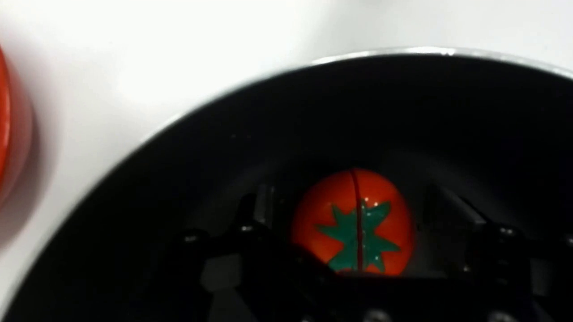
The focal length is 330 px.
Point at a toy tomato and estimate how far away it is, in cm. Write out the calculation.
Position in the image: (352, 222)
Edge pixels: (294, 215), (412, 224)
Size in the image = sqrt((412 - 294)^2 + (224 - 215)^2) = 118 px
Actual size ≈ 5.3 cm
Depth = focal length * actual size / size in the image = 330 * 5.3 / 118 = 14.8 cm
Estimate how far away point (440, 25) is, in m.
0.195
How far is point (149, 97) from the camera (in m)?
0.196
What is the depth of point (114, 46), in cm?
19.7
